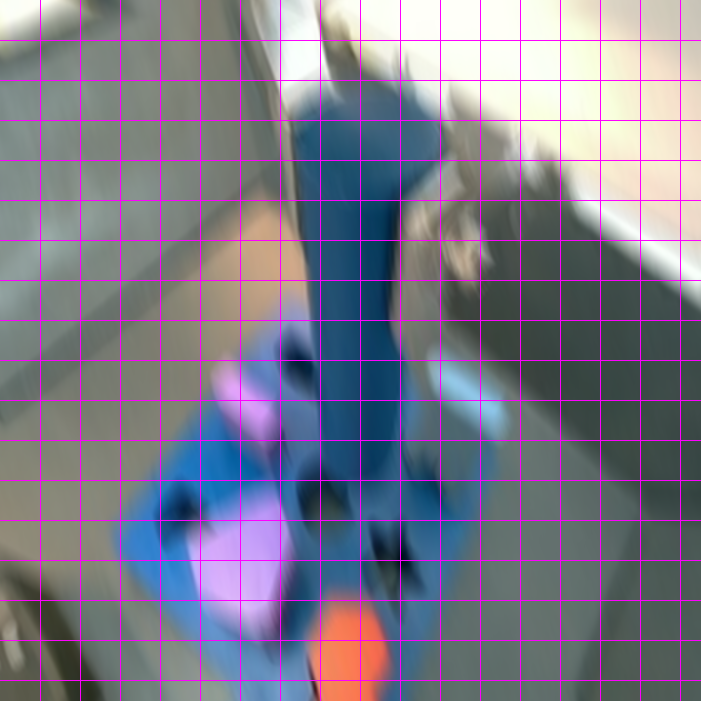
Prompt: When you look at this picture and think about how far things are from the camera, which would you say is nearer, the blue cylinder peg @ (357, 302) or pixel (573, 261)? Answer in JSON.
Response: {"estimate": "blue cylinder peg @ (357, 302)"}

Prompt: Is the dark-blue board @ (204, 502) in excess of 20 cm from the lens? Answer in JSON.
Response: {"estimate": true}

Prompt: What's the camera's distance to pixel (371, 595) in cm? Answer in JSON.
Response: {"estimate_cm": 31.9}

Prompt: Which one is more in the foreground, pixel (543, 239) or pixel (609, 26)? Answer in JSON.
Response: {"estimate": "pixel (609, 26)"}

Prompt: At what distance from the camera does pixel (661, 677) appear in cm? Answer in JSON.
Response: {"estimate_cm": 31.0}

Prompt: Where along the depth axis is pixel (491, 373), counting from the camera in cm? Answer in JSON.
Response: {"estimate_cm": 46.2}

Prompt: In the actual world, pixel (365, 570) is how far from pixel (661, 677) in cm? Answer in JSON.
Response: {"estimate_cm": 22.2}

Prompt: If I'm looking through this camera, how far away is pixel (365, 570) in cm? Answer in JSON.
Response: {"estimate_cm": 32.9}

